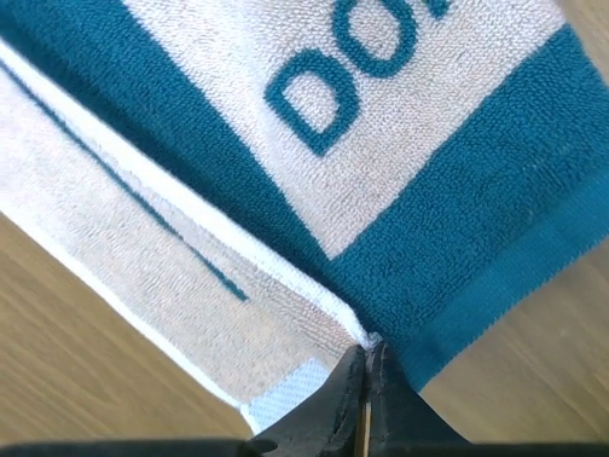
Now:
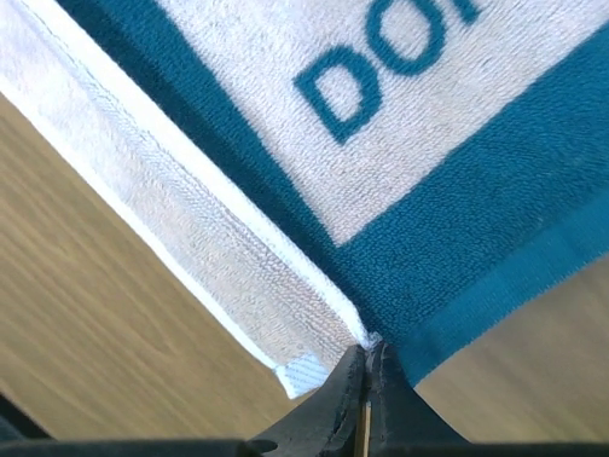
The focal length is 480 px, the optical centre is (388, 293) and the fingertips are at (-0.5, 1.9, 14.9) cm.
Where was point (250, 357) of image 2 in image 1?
[203, 399]
